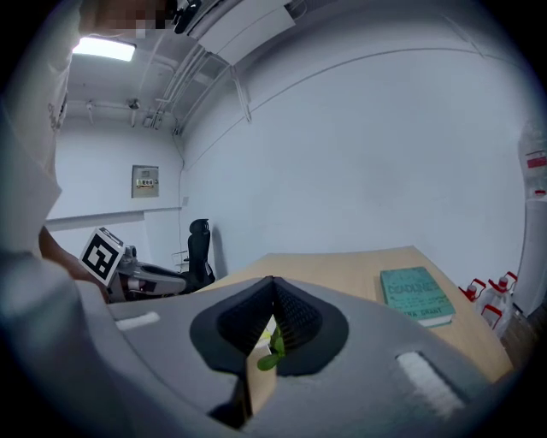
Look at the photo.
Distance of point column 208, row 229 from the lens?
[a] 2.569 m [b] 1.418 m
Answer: b
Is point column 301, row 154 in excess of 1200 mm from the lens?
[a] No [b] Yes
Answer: a
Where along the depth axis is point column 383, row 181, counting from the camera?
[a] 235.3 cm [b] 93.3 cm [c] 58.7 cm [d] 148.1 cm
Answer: c
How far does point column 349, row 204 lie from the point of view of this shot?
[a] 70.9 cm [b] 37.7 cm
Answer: a
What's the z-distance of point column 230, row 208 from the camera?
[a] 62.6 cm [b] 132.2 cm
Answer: b
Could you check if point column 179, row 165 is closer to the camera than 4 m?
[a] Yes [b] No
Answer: a
